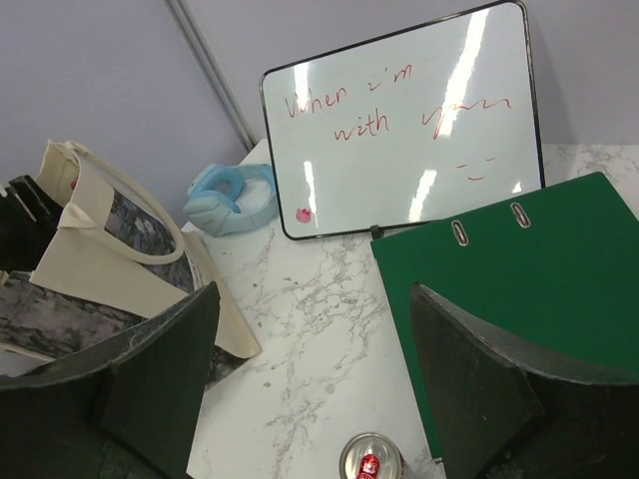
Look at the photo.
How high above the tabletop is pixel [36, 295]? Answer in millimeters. 255 mm
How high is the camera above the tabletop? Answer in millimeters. 473 mm
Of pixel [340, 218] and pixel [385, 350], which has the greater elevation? Pixel [340, 218]
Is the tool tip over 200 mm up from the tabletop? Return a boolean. True
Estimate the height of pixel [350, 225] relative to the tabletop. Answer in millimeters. 31 mm
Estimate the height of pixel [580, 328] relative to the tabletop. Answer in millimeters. 29 mm
